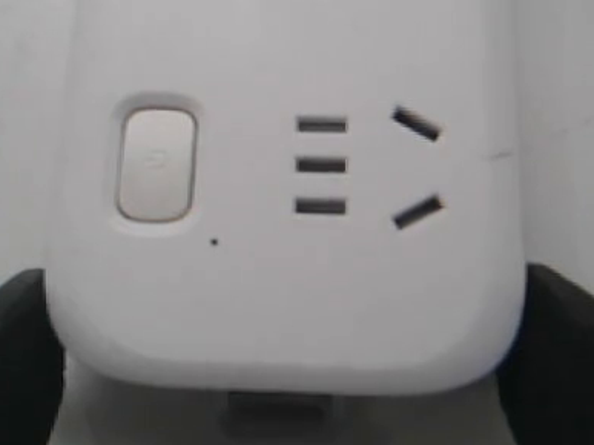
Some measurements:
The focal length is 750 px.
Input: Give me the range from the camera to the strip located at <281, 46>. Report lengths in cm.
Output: 10.5
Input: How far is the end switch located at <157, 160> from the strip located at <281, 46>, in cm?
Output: 2.3
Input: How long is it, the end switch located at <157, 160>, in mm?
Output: 16
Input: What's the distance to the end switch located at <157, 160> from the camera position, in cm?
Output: 10.2
